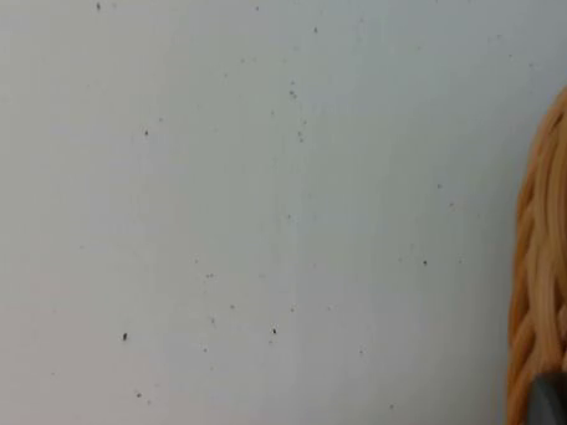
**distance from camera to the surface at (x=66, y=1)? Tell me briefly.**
The surface at (x=66, y=1) lies at roughly 16.1cm from the camera.

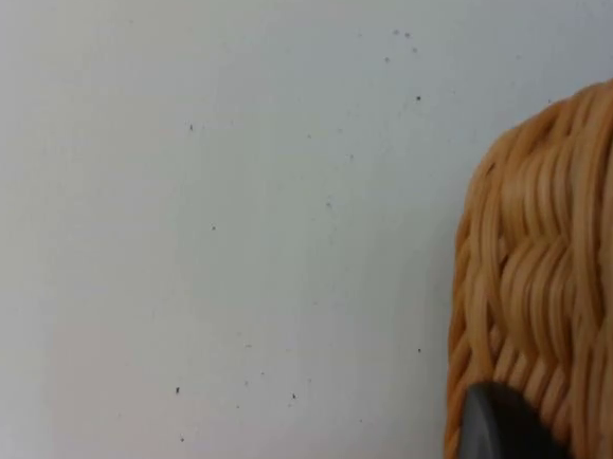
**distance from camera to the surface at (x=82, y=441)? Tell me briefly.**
The surface at (x=82, y=441) lies at roughly 16.7cm from the camera.

